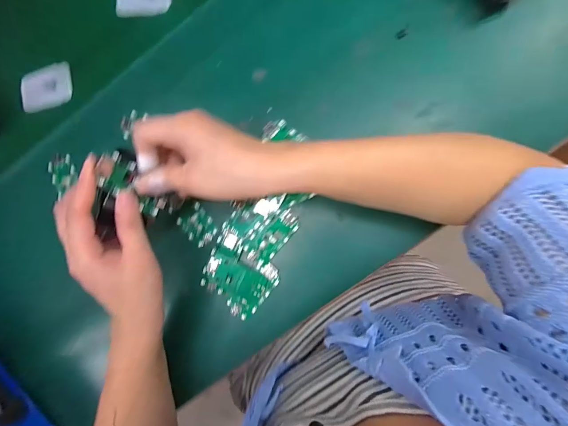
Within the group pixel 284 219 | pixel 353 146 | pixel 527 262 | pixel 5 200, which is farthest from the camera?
pixel 5 200

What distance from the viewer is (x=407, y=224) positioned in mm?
340

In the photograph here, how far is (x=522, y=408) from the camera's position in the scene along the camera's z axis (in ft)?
0.549

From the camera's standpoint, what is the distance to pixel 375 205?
0.847ft

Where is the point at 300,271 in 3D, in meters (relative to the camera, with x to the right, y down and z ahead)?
(0.016, 0.061, 0.346)

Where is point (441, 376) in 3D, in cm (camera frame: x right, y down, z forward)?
(9.3, 9.8, 20.7)

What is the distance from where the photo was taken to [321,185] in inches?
9.74

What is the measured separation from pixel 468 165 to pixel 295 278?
0.184m

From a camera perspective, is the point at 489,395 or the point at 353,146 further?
the point at 353,146

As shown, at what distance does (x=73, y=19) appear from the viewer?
0.430 metres

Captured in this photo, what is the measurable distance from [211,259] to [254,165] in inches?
6.00

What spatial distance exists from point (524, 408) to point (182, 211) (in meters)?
0.307

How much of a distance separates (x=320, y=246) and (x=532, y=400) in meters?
0.204

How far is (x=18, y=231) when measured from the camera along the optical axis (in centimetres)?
40.0

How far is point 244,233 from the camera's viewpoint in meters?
0.347

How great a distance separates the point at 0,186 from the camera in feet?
1.304

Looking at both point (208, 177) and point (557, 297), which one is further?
point (208, 177)

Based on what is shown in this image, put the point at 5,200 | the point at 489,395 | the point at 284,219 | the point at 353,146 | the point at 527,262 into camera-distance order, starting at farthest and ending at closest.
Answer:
the point at 5,200 → the point at 284,219 → the point at 353,146 → the point at 527,262 → the point at 489,395

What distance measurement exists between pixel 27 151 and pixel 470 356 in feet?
1.643

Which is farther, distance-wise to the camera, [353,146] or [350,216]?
[350,216]

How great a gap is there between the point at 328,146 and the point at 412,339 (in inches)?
6.08

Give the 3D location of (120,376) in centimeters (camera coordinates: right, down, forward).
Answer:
(-13.9, 13.9, 26.8)

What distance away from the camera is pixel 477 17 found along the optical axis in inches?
13.78
